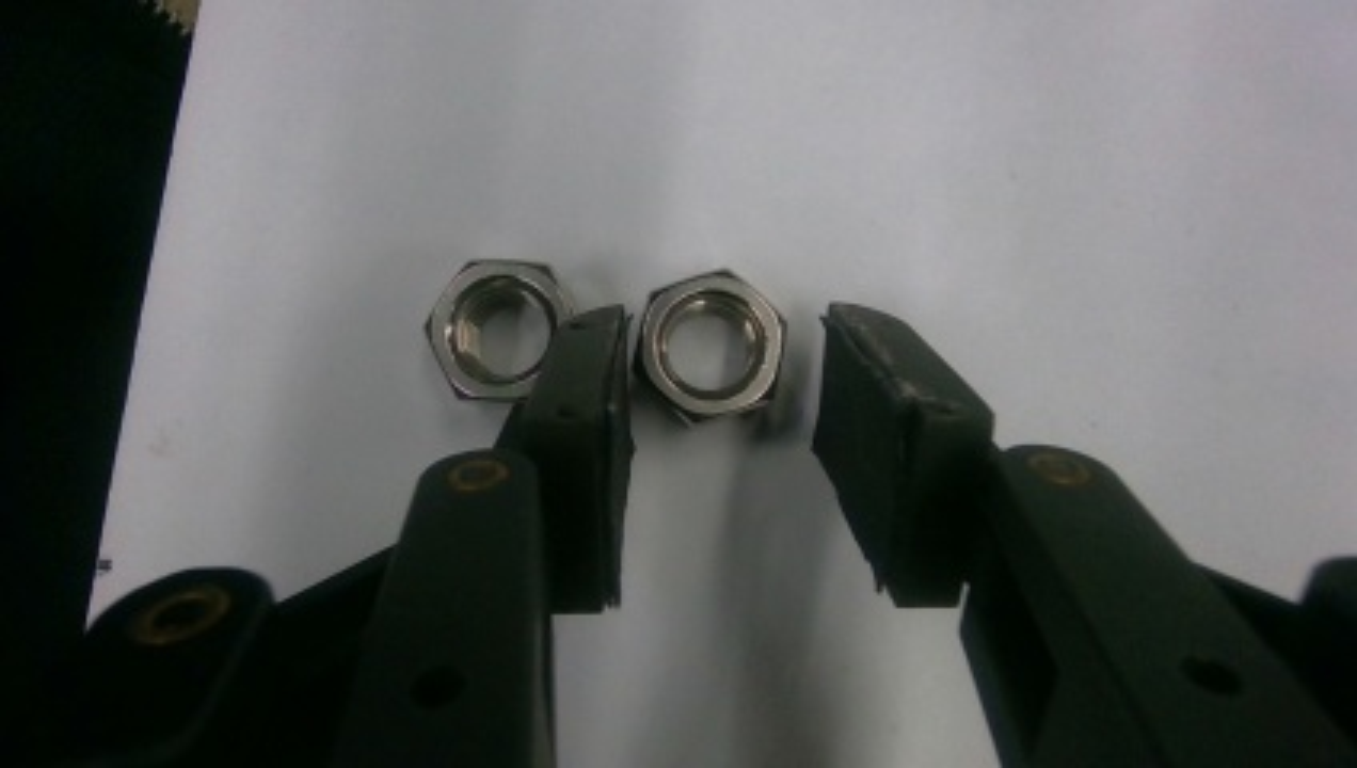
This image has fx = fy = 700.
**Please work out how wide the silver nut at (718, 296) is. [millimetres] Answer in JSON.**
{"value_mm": 20}

